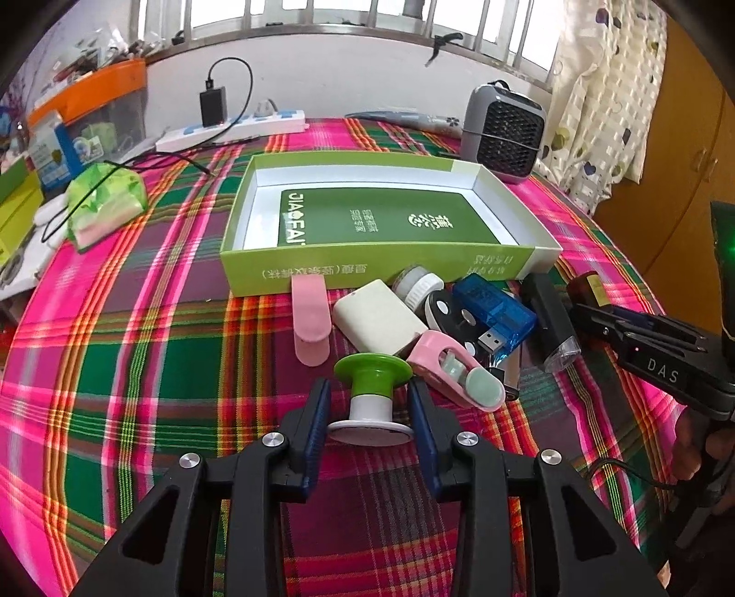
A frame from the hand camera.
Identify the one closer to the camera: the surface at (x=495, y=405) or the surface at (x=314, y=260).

The nearer one is the surface at (x=495, y=405).

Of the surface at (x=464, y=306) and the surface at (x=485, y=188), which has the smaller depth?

Looks like the surface at (x=464, y=306).

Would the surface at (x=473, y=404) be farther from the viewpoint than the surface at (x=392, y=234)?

No

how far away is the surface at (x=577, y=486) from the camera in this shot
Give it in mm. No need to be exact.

48 millimetres, roughly.

